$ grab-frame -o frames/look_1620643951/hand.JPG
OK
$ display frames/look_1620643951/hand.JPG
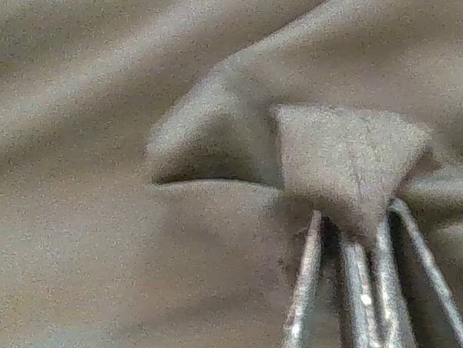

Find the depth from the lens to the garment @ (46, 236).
Approximately 21.1 cm.
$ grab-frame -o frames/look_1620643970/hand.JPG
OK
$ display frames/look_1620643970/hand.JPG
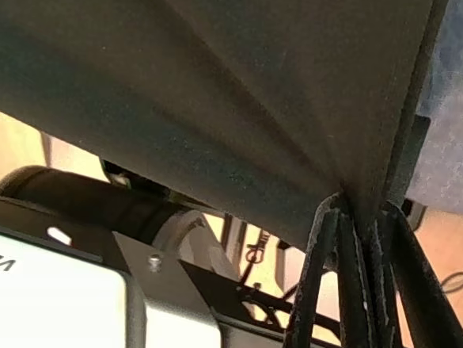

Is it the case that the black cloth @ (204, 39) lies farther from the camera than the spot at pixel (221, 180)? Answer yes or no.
no
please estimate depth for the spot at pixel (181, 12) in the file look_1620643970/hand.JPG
I'd estimate 14.2 cm.
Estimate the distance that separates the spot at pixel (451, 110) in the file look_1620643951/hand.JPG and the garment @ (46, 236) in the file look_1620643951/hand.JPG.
About 16.2 cm.
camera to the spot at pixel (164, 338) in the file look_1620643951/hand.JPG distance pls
Estimated at 18.7 cm.
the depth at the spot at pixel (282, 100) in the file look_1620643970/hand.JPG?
Estimated at 14.0 cm.
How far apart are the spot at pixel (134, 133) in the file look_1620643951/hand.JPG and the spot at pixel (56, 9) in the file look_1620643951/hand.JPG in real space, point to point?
Looks like 6.0 cm.
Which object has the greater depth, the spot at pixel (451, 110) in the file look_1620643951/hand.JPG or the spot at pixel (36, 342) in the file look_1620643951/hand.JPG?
The spot at pixel (36, 342) in the file look_1620643951/hand.JPG, it's more distant.
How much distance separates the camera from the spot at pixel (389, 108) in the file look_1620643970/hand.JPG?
Close to 11.9 cm.
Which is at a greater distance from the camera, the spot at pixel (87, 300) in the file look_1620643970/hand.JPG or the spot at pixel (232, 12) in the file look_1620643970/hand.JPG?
Probably the spot at pixel (87, 300) in the file look_1620643970/hand.JPG.
